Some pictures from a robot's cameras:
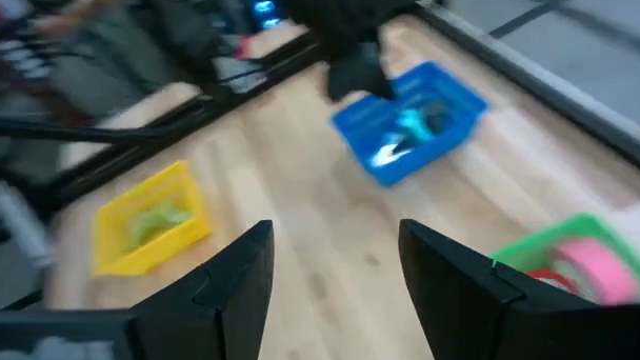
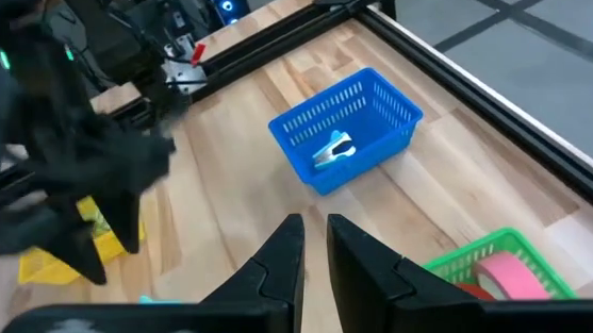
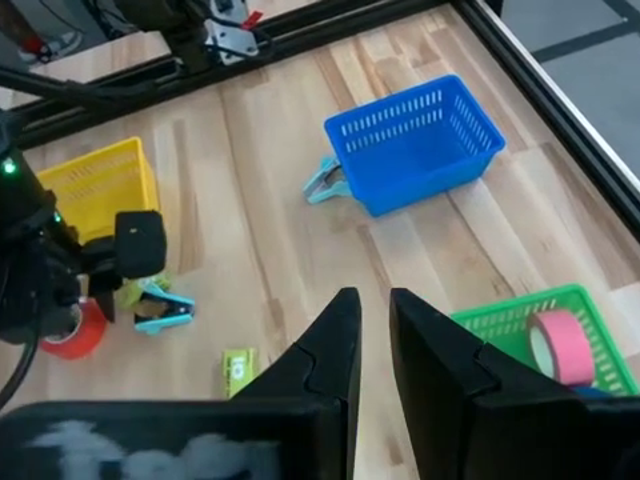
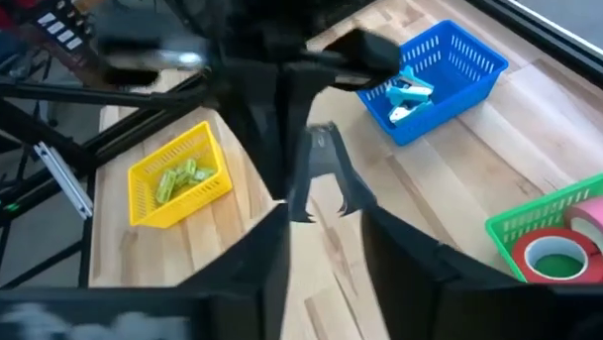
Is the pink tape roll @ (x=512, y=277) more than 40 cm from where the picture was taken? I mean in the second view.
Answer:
no
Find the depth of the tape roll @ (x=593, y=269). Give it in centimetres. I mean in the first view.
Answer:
around 26.5 cm
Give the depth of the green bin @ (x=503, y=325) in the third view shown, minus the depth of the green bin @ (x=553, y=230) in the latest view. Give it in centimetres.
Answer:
6.6 cm
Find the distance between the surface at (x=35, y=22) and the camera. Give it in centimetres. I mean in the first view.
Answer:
around 129.5 cm
